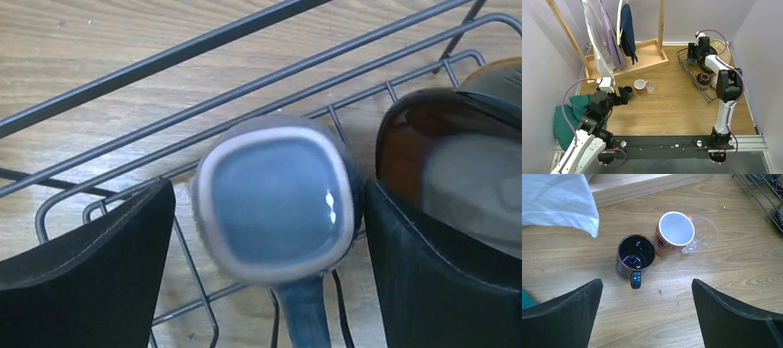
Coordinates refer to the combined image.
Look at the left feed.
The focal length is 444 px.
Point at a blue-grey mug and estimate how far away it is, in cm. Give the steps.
Pixel: (276, 199)
Edge pixels: (195, 221), (348, 252)
Apparent span = sqrt((348 - 195)^2 + (252 - 221)^2) = 156 px
Physical span ≈ 4.4 cm
Depth = focal length * physical span / apparent span = 444 * 4.4 / 156 = 12.5 cm
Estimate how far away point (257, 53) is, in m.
0.24
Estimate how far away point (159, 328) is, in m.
0.23
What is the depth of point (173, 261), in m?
0.23
